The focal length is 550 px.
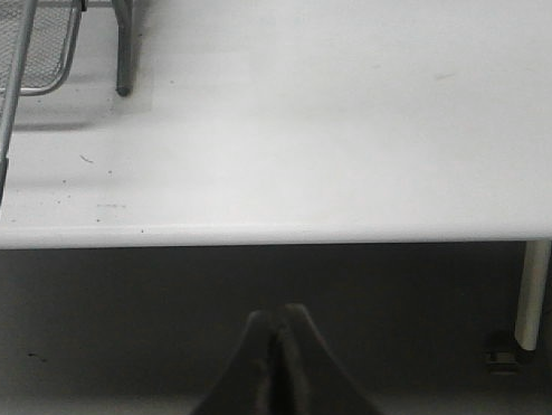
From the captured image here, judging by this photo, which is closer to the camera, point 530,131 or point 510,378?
point 530,131

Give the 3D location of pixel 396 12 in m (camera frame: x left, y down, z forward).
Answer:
(-0.097, -0.158, 0.448)

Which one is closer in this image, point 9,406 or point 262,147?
point 262,147

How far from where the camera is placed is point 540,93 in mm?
416

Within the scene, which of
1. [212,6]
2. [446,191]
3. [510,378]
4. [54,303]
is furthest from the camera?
[54,303]

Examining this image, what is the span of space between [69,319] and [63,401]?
0.15 m

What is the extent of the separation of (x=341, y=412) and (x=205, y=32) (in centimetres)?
41.1

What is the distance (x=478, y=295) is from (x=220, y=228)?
84.8cm

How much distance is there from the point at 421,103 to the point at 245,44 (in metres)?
0.15

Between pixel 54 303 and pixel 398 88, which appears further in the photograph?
pixel 54 303

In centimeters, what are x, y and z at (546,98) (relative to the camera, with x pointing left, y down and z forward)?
(-20.2, -8.1, 41.3)

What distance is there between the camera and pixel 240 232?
380mm

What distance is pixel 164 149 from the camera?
40.4cm

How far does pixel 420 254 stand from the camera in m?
1.12

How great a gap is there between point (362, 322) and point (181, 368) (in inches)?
14.17

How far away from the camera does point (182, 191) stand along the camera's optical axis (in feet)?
1.28

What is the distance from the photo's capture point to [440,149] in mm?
399

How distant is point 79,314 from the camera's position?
43.19 inches

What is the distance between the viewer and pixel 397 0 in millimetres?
452

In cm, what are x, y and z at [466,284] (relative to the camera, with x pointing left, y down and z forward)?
(-37.8, 15.3, 110.0)

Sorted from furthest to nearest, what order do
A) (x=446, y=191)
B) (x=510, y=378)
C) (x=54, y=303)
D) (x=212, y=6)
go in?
(x=54, y=303) > (x=510, y=378) > (x=212, y=6) > (x=446, y=191)

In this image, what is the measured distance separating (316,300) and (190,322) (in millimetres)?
253

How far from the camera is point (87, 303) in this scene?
1.10 meters
